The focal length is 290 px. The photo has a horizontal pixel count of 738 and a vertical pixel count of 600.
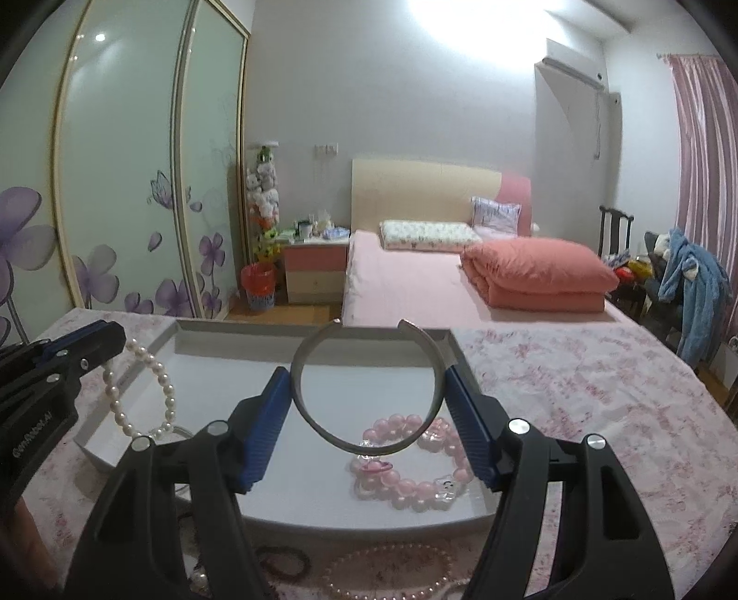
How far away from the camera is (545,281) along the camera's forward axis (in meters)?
0.99

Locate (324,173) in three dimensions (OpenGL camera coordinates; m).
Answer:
(-0.333, 0.957, -1.992)

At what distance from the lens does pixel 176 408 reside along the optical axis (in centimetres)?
20.9

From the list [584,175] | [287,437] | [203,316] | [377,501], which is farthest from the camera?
[584,175]

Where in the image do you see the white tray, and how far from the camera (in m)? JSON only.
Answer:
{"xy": [308, 447], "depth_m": 0.194}

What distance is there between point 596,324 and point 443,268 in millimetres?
848

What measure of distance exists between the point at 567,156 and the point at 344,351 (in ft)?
9.21

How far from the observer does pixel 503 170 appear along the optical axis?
6.514 ft

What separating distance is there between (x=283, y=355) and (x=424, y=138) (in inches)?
83.45

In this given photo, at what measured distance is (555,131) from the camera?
181.5cm

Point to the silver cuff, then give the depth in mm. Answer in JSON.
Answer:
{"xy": [365, 393], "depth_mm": 253}

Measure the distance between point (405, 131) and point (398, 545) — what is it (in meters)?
2.27

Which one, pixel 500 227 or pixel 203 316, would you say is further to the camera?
pixel 500 227

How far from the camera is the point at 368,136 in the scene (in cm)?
189.1

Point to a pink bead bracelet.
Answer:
(411, 467)

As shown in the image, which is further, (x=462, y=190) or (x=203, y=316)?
(x=462, y=190)

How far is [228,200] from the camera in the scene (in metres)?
1.81

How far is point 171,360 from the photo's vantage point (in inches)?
10.62

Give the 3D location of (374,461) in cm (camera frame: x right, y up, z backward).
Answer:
(0.4, -11.2, -17.6)

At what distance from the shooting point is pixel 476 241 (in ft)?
5.60
